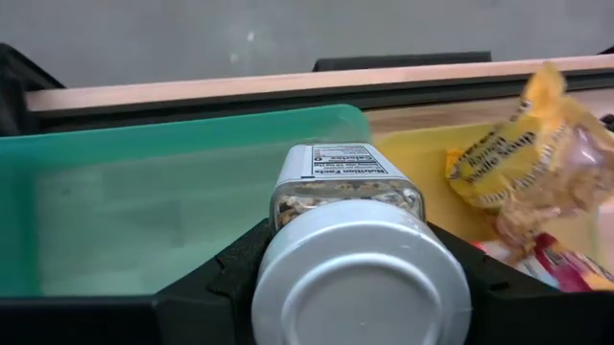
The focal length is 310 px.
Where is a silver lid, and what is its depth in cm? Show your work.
Location: (363, 283)
Endpoints: (259, 272), (462, 272)
Size in pixels = 462 - 259 = 203 px
Actual size ≈ 4.0 cm
Distance from the camera = focal length × actual size / size in pixels = 310 × 4.0 / 203 = 6.1 cm
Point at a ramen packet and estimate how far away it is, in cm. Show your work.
Location: (531, 173)
Endpoints: (500, 123), (574, 213)
Size in pixels = √((574 - 500)² + (213 - 123)²) = 117 px
Actual size ≈ 8.7 cm
Distance from the camera = focal length × actual size / size in pixels = 310 × 8.7 / 117 = 23.1 cm
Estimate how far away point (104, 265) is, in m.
0.234
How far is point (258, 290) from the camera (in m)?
0.061
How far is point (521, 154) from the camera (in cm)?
23.9
